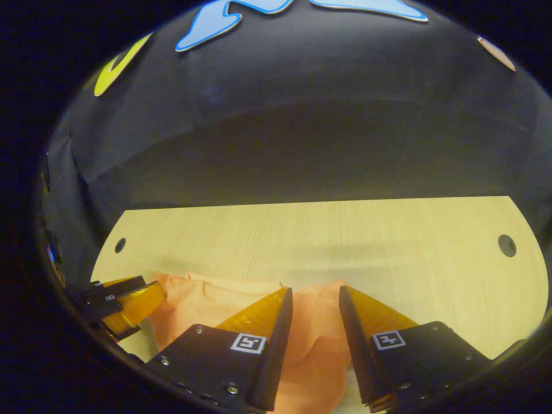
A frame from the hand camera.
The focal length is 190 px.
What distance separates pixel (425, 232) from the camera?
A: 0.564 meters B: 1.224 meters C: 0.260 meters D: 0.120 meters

C

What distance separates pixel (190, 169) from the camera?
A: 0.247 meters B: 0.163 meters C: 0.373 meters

C

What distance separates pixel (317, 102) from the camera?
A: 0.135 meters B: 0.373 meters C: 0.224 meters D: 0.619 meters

C

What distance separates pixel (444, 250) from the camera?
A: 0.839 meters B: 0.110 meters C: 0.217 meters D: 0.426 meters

C

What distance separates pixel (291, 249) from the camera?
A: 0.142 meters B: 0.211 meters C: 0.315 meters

C

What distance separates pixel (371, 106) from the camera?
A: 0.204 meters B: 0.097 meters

A

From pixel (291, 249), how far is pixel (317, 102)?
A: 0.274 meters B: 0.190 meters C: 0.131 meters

A

